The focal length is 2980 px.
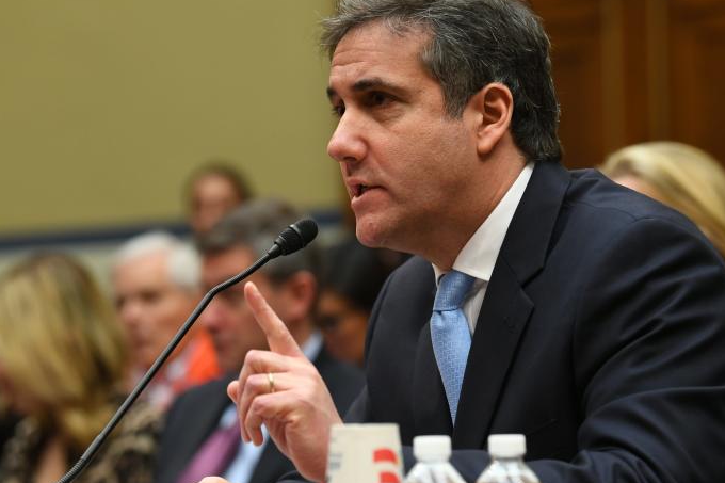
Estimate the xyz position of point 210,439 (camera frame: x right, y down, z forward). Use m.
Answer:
(-0.39, 0.51, 7.61)

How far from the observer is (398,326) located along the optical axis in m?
4.65

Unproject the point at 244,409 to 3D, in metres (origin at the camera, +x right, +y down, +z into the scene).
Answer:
(-0.15, 0.21, 3.67)

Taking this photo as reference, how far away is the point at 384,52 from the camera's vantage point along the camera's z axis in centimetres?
430

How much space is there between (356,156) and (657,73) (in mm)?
8892

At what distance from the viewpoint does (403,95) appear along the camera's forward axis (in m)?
4.31

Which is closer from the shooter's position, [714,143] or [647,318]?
[647,318]

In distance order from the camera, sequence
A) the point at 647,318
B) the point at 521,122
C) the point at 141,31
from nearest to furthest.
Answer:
the point at 647,318 → the point at 521,122 → the point at 141,31

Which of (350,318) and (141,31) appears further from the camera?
(141,31)

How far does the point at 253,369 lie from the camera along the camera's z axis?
3.69m

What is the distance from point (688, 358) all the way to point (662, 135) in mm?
9367

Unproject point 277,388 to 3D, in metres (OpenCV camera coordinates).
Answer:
(-0.10, 0.18, 3.64)

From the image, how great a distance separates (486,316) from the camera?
4.10m

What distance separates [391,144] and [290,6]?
10379 millimetres

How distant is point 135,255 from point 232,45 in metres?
4.78

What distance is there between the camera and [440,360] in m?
4.35

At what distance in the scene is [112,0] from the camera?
15.6m

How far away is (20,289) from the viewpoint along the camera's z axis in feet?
31.1

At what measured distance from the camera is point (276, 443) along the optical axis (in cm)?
371

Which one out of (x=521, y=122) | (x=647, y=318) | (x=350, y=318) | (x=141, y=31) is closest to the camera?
(x=647, y=318)

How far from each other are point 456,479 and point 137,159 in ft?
41.2

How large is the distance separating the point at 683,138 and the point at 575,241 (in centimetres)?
890

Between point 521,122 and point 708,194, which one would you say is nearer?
point 521,122
